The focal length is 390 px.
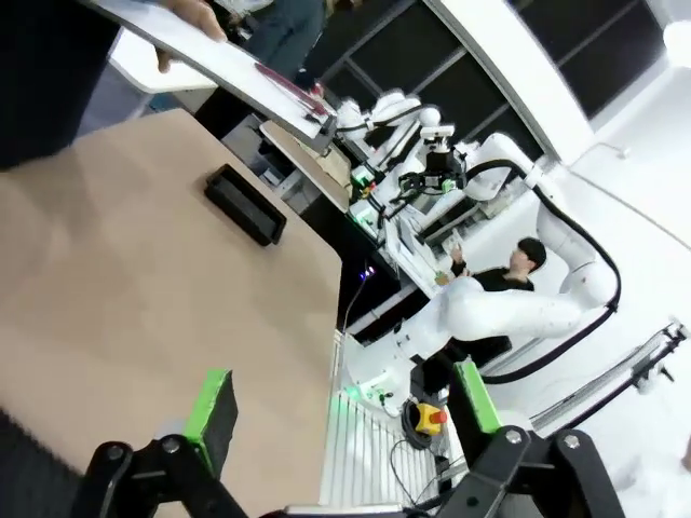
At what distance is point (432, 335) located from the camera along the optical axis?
926 millimetres

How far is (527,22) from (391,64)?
172.0 centimetres

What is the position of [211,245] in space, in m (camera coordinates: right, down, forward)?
(-0.226, -0.033, 0.635)

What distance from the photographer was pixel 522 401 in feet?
9.34

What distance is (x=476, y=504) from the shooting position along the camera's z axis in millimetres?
75

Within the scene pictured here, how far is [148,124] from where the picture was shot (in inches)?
27.62

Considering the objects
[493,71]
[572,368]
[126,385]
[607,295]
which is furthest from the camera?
[493,71]

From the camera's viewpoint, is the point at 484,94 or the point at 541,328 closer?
the point at 541,328

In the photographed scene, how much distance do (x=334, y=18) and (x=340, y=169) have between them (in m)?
2.60

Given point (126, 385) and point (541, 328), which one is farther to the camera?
point (541, 328)

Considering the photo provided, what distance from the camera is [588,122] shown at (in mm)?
4075

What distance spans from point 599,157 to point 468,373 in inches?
194.21

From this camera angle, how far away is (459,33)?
12.530 feet

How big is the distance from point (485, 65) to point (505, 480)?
487.0 centimetres

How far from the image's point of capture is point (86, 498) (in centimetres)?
7.1

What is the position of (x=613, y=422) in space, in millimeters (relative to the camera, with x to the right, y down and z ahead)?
(1818, 1065, 2054)

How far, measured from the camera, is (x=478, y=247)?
469.0 cm

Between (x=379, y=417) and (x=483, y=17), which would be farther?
(x=483, y=17)

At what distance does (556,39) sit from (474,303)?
4.49 metres

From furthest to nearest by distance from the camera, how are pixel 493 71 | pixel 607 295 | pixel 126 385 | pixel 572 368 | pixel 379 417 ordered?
1. pixel 493 71
2. pixel 572 368
3. pixel 379 417
4. pixel 607 295
5. pixel 126 385

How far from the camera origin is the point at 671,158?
2838mm

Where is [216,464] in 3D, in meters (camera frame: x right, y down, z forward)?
(-0.041, 0.063, 0.109)

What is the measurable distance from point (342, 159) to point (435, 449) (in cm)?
212.3
